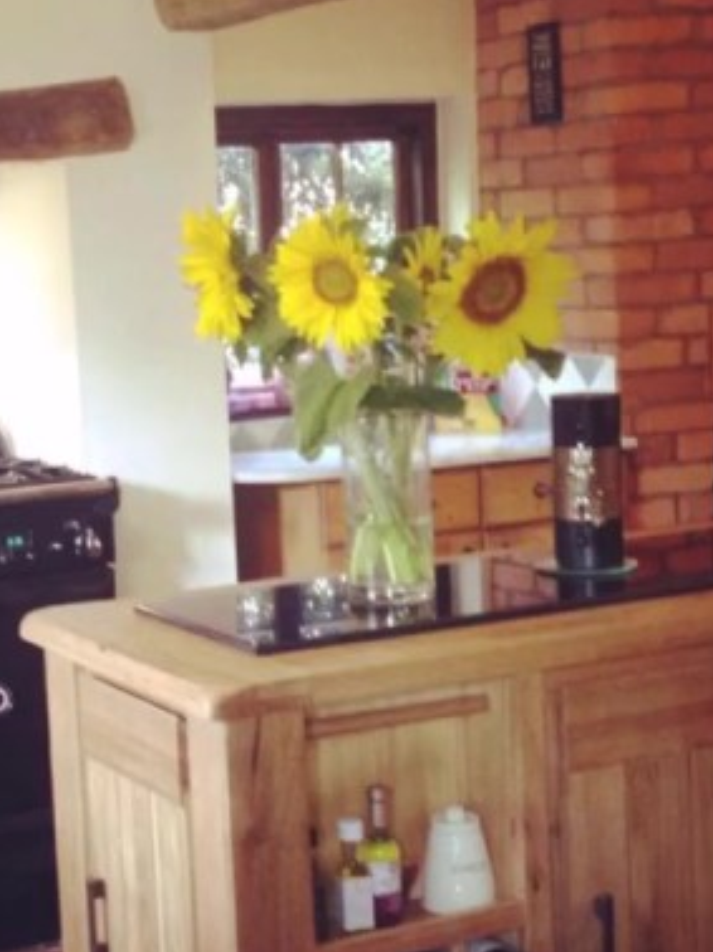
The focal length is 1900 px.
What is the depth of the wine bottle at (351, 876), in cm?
257.0
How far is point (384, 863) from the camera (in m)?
2.59
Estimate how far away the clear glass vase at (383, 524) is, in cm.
281.6
